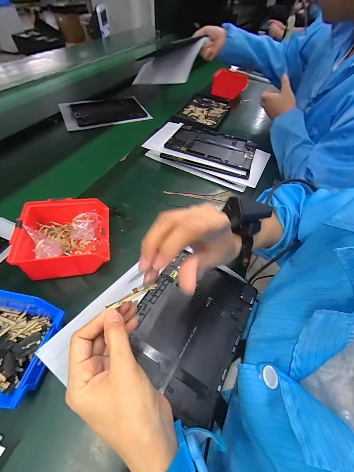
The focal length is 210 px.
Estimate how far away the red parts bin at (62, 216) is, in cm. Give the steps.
Endpoints: (9, 240), (109, 240)
Actual size ~ 17.0 cm
Apparent size = 109 - 9 = 100 px
Depth = focal length * actual size / apparent size = 210 * 17.0 / 100 = 35.7 cm
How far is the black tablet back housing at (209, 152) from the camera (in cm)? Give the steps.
Endpoints: (168, 139), (252, 161)
Actual size ~ 24.9 cm
Apparent size = sqrt((252 - 168)**2 + (161 - 139)**2) = 87 px
Depth = focal length * actual size / apparent size = 210 * 24.9 / 87 = 60.1 cm
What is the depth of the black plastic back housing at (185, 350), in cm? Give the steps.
Endpoints: (228, 272), (175, 420)
Actual size ~ 23.9 cm
Apparent size = sqrt((228 - 175)**2 + (420 - 272)**2) = 157 px
Depth = focal length * actual size / apparent size = 210 * 23.9 / 157 = 32.0 cm
